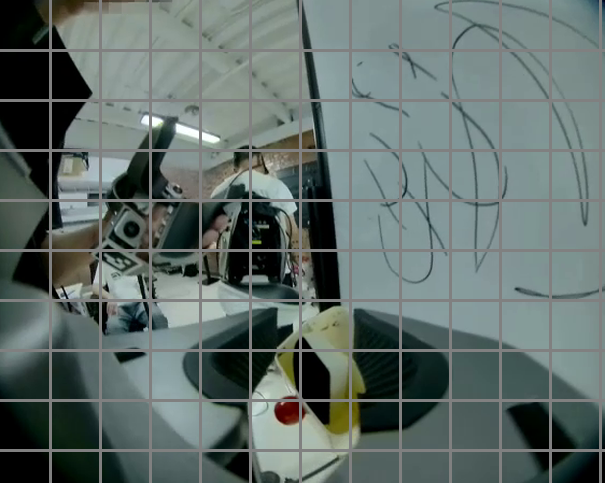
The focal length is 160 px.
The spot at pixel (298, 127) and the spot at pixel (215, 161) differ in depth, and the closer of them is the spot at pixel (298, 127).
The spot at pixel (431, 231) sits 10 cm from the camera.
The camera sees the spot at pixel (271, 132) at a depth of 245 cm.
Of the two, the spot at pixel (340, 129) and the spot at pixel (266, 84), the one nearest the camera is the spot at pixel (340, 129).
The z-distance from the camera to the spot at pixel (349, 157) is 15 cm.
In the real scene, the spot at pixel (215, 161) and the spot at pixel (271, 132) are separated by 149 cm, point to point.
